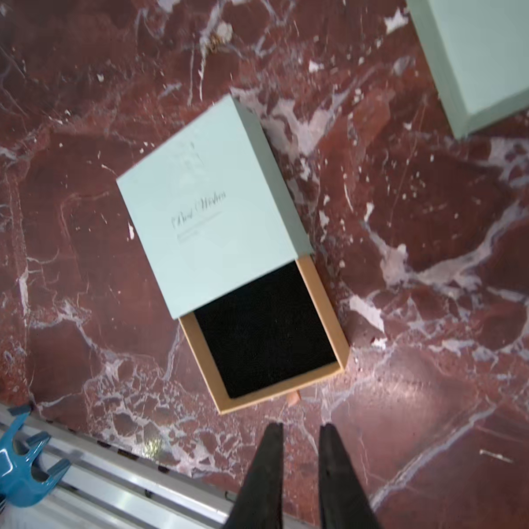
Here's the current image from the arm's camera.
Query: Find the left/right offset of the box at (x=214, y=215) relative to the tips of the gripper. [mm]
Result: 50 millimetres to the left, more or less.
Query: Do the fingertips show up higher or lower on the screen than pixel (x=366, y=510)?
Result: The fingertips are higher in the shot.
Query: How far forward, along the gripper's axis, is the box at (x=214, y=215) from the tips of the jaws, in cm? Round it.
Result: The box at (x=214, y=215) is 10 centimetres ahead.
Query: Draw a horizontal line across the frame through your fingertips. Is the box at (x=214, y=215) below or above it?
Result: The box at (x=214, y=215) appears above the fingertips in the frame.
